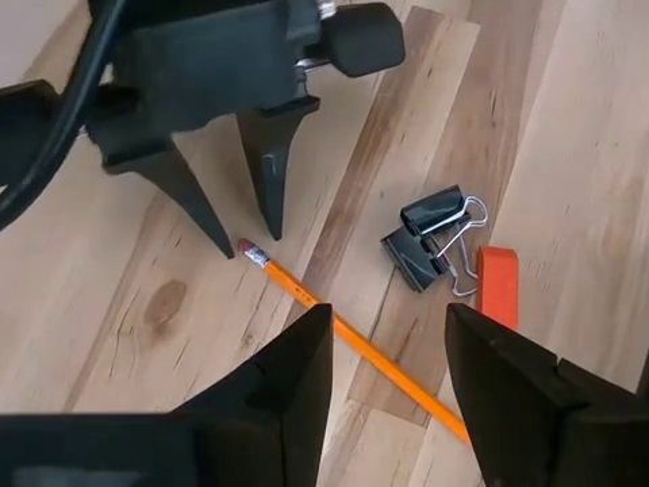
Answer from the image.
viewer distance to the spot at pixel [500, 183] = 24.3cm
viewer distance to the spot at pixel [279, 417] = 5.8cm
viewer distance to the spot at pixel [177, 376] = 23.9cm
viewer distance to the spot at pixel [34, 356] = 25.0cm
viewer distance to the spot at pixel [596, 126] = 24.4cm
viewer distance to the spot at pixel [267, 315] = 24.1cm
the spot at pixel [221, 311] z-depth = 24.4cm
